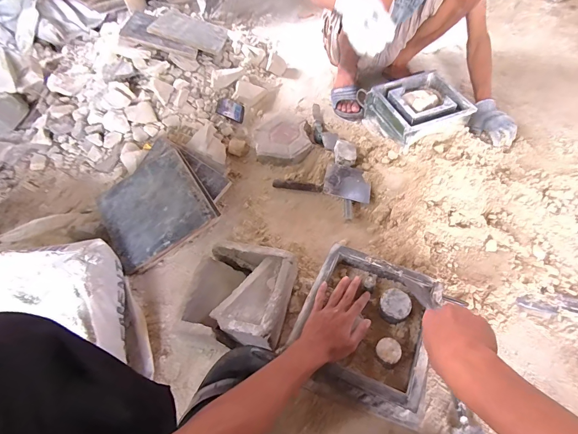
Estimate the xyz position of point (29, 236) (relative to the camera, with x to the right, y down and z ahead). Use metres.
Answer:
(-0.705, 0.053, 0.965)

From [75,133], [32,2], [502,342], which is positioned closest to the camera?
[502,342]

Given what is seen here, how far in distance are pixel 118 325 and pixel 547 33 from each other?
1848 millimetres

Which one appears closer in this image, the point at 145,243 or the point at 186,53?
the point at 145,243

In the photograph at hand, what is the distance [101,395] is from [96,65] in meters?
1.451

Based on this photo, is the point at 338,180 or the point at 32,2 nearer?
the point at 338,180

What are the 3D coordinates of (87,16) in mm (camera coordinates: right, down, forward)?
(-912, -918, 1584)

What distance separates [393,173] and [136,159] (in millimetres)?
756

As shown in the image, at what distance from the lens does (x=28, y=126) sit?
3.941 feet

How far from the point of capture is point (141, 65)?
1163 mm

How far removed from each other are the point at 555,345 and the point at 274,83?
117.4 cm

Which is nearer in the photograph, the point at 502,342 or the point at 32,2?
the point at 502,342

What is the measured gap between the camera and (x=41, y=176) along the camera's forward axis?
3.602ft

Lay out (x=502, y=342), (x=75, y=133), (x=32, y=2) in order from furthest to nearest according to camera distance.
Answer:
1. (x=32, y=2)
2. (x=75, y=133)
3. (x=502, y=342)

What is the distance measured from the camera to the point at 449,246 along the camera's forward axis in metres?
0.780

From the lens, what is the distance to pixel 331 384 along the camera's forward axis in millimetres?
629

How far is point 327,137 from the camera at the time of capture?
1026 mm

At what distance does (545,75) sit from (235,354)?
142.1 cm

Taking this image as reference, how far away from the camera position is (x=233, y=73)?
3.925 feet

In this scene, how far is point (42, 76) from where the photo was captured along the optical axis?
1265 millimetres

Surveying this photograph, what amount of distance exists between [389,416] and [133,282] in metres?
0.658

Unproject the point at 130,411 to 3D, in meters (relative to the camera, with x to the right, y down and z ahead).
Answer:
(-0.163, 0.203, 0.357)

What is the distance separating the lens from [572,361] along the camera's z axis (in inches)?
24.22
